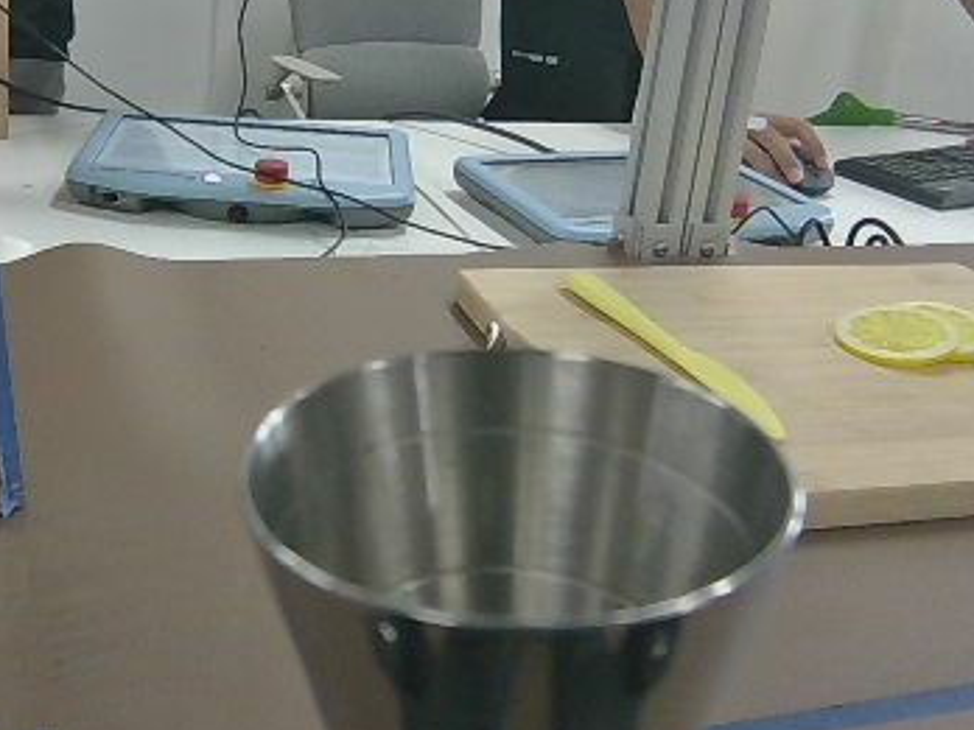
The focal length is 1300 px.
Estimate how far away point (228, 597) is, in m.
0.43
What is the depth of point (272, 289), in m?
0.69
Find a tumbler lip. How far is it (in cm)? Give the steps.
Location: (776, 544)
Endpoints: (242, 492), (804, 492)
Size in the image = 804 − 242 = 562 px
Physical size ≈ 8.0 cm
Depth = focal length × physical size ÷ size in the image = 1300 × 8.0 ÷ 562 = 18.5 cm
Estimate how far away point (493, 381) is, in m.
0.22
